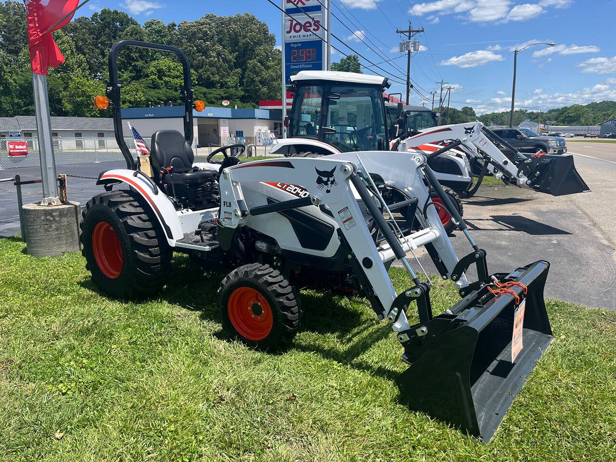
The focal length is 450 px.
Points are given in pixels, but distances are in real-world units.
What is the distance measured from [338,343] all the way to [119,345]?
73.6 inches

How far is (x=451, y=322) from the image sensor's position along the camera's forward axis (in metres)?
2.89

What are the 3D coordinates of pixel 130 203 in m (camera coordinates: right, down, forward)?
(-1.80, -0.28, 4.58)

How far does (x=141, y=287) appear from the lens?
4.57 meters

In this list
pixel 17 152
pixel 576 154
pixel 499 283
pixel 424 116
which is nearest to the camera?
pixel 499 283

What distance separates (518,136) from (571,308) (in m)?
17.4

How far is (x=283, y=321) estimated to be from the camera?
352cm

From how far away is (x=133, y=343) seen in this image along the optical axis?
3.90m

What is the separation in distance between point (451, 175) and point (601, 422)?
25.8ft

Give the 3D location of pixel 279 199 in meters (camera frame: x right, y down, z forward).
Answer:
(-0.25, -0.27, 3.96)

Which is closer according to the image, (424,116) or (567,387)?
(567,387)

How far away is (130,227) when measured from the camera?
442 cm

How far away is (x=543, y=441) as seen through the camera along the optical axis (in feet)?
8.89

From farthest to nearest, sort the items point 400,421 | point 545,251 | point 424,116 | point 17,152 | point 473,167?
point 424,116
point 473,167
point 17,152
point 545,251
point 400,421

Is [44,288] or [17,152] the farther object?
[17,152]

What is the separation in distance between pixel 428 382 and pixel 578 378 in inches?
52.7

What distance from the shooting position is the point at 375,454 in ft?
8.63

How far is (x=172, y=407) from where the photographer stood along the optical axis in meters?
3.00

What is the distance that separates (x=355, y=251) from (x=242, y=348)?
1.28 m

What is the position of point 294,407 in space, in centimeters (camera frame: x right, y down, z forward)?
(-9, 118, 301)

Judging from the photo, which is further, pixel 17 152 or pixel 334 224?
pixel 17 152

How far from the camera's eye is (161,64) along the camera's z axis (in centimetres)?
5741

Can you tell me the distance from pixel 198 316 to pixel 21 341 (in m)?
1.49
